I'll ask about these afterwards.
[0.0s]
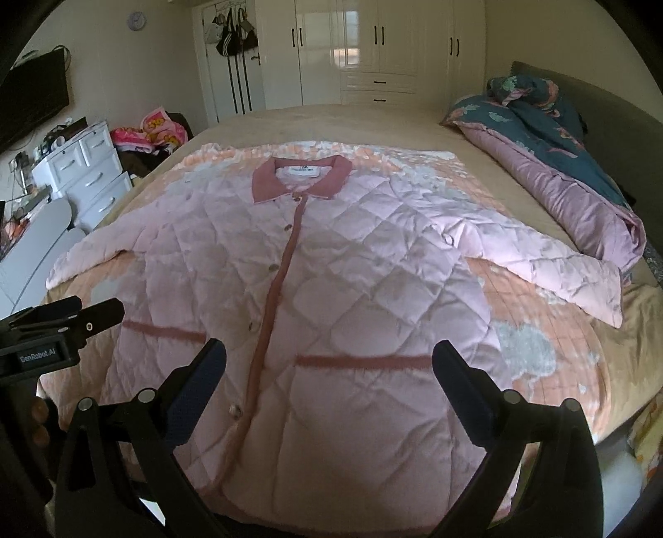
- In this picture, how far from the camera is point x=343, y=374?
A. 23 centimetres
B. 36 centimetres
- A
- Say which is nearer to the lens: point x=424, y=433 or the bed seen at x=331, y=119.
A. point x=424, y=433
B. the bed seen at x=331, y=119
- A
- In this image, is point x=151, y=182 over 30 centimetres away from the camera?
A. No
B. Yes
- B
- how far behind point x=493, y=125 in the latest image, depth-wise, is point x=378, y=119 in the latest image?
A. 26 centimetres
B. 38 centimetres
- B
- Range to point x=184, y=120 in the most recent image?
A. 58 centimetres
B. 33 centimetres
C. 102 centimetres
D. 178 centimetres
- D
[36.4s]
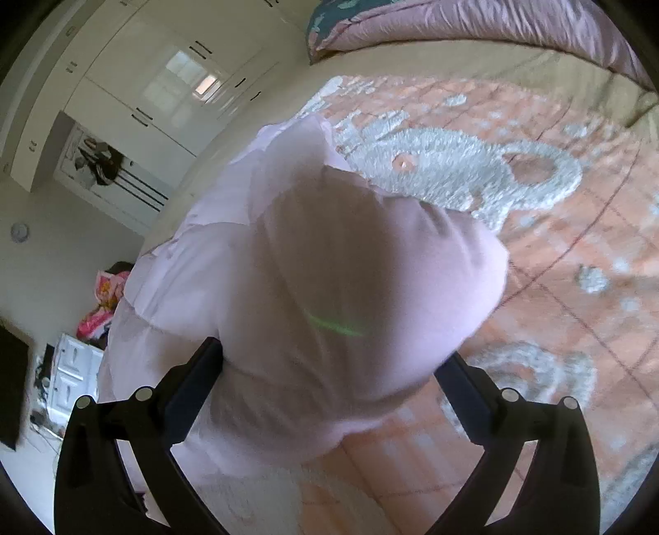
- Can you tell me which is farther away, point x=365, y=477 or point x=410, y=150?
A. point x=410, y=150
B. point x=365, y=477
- A
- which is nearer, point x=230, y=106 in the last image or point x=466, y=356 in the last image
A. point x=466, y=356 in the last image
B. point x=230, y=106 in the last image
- A
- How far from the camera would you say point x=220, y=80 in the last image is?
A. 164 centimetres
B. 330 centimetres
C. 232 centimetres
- A
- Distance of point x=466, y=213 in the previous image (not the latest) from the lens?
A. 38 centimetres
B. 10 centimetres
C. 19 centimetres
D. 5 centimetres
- A
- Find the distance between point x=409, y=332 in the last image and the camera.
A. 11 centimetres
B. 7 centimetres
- B
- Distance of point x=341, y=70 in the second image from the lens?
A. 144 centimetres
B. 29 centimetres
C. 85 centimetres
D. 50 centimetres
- D
